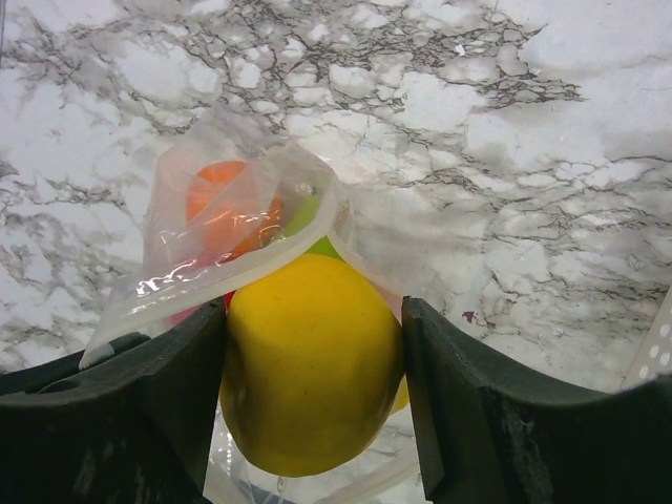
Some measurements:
nearest to cam (the spot at pixel x=84, y=327|the spot at pixel x=627, y=377): the spot at pixel x=627, y=377
nearest to cam (the spot at pixel x=36, y=250|the spot at pixel x=195, y=25): the spot at pixel x=195, y=25
nearest to cam (the spot at pixel x=585, y=228|the spot at pixel x=58, y=79): the spot at pixel x=585, y=228
distance from camera to the spot at pixel x=227, y=143: 35 centimeters
distance from the spot at pixel x=627, y=377 to the spot at pixel x=195, y=25: 44 centimeters
the spot at pixel x=585, y=228 / the spot at pixel x=84, y=327 distance: 47 centimeters
dist the spot at pixel x=227, y=143 to the spot at pixel x=58, y=79: 21 centimeters
